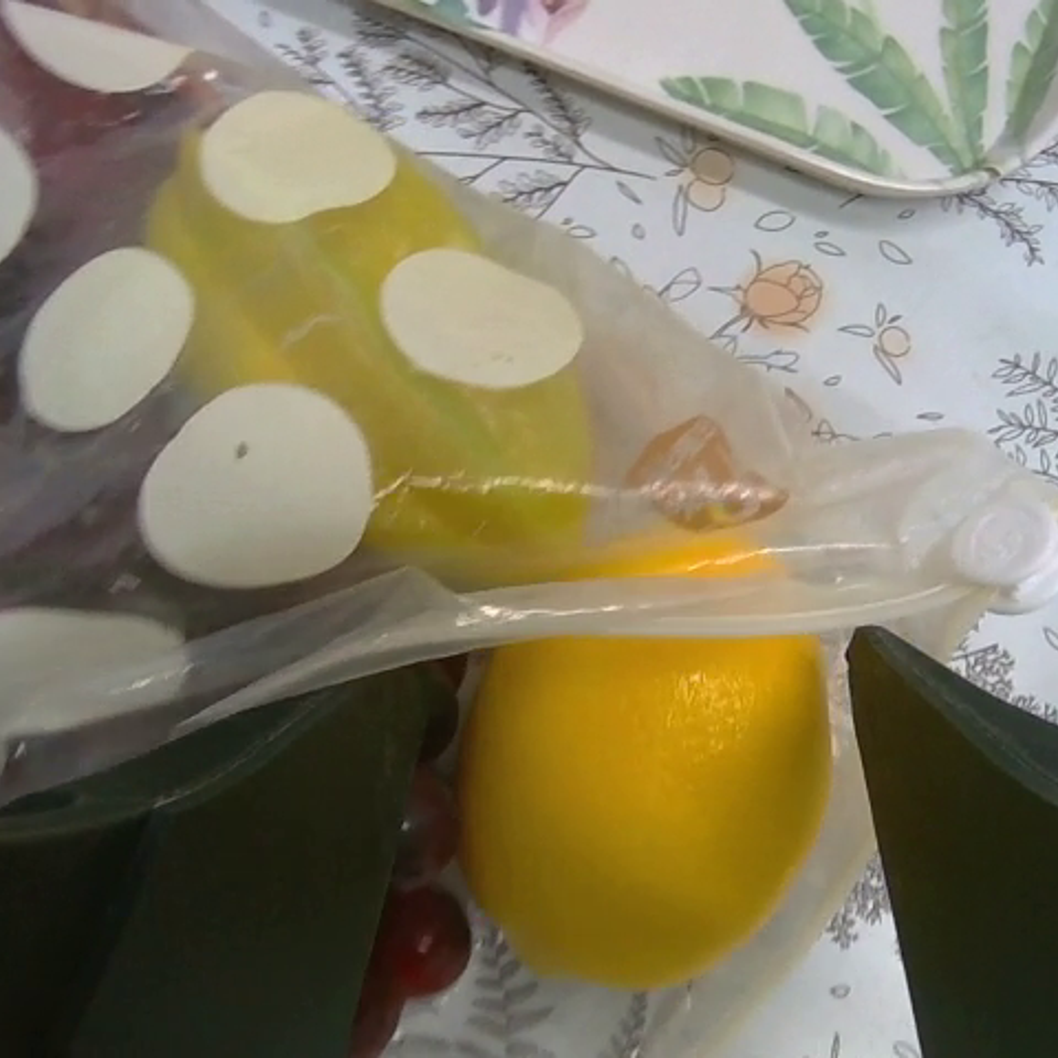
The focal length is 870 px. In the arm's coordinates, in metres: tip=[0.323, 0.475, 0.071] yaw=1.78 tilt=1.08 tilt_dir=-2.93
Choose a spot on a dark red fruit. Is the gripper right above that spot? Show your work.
Dark red fruit: pixel (430, 814)
Going straight down, the gripper lands at: (636, 649)
Gap right in the image ≈ -0.035 m
Gap up in the image ≈ -0.028 m
Image right, in the arm's axes = (cos(yaw), sin(yaw)) = (cos(1.78), sin(1.78)) = (-0.208, 0.978)
Image up, in the arm's axes = (-sin(yaw), cos(yaw)) = (-0.978, -0.208)
Move = gap right × image right + gap up × image up = -0.035 × (-0.208, 0.978) + (-0.028) × (-0.978, -0.208) = (0.035, -0.028) m
New position = tip + move = (0.323, 0.475) + (0.035, -0.028) = (0.358, 0.447) m
Distance to move = √(0.035² + (-0.028)²) = 0.045 m
Lined up (within 0.02 m)? 0.045 ≥ 0.02, so no
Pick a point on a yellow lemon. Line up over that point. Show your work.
Yellow lemon: pixel (646, 776)
Going straight down, the gripper lands at: (636, 649)
Gap right in the image ≈ 0.002 m
Gap up in the image ≈ -0.021 m
Image right, in the arm's axes = (cos(yaw), sin(yaw)) = (cos(1.78), sin(1.78)) = (-0.208, 0.978)
Image up, in the arm's axes = (-sin(yaw), cos(yaw)) = (-0.978, -0.208)
Move = gap right × image right + gap up × image up = 0.002 × (-0.208, 0.978) + (-0.021) × (-0.978, -0.208) = (0.020, 0.006) m
New position = tip + move = (0.323, 0.475) + (0.020, 0.006) = (0.343, 0.481) m
Distance to move = √(0.020² + 0.006²) = 0.021 m
Lined up already (within 0.02 m)? 0.021 ≥ 0.02, so no
